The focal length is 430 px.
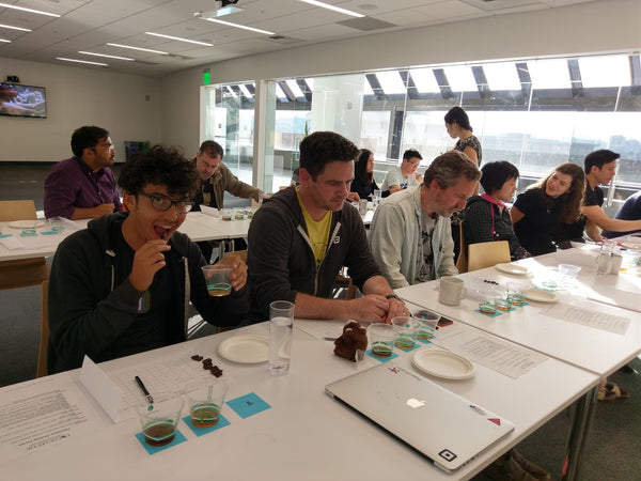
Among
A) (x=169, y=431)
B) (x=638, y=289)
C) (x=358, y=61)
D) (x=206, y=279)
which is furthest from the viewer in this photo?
(x=358, y=61)

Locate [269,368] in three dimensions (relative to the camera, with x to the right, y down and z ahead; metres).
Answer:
(-0.15, 0.38, 1.29)

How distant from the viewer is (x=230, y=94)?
1122 cm

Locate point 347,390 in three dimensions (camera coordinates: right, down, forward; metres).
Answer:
(0.07, 0.41, 1.18)

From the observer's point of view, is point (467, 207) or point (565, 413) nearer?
point (565, 413)

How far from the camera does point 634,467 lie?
2.19 metres

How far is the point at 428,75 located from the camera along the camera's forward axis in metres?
6.70

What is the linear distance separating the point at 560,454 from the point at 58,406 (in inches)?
92.1

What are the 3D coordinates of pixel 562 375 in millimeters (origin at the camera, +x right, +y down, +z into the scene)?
(794, 443, 1411)

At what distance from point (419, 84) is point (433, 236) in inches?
198

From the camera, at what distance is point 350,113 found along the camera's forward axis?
27.2ft

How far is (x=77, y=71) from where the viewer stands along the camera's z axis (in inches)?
562

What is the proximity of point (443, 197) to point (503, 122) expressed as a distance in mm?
4496

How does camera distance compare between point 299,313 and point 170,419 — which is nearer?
point 170,419

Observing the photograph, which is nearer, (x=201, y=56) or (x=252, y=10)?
(x=252, y=10)

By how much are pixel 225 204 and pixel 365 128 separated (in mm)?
3508

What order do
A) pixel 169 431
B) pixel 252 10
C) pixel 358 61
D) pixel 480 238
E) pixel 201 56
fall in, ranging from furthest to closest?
pixel 201 56 → pixel 358 61 → pixel 252 10 → pixel 480 238 → pixel 169 431

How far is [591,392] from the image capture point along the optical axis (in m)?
1.46

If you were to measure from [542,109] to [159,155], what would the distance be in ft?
19.0

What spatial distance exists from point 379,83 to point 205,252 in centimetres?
484

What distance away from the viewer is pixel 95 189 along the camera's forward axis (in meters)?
3.62

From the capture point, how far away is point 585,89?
17.7ft

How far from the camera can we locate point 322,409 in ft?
3.67
